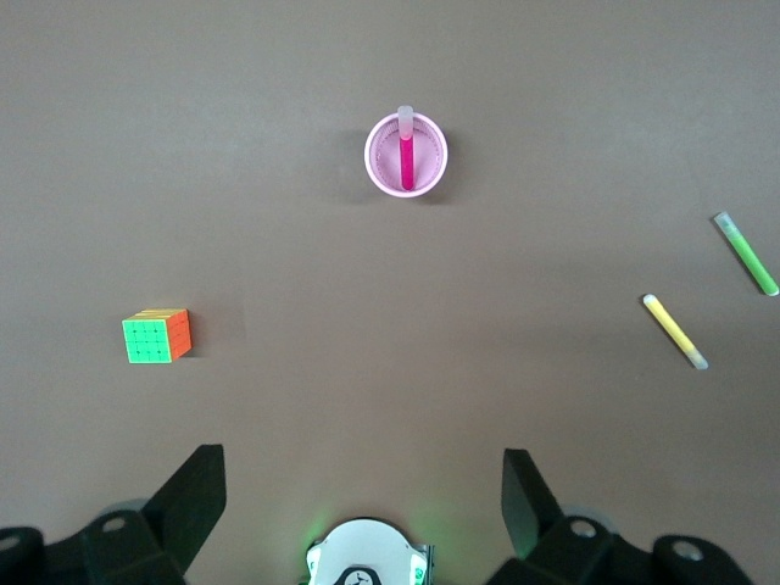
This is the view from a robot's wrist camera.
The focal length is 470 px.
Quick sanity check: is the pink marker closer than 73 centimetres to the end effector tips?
yes
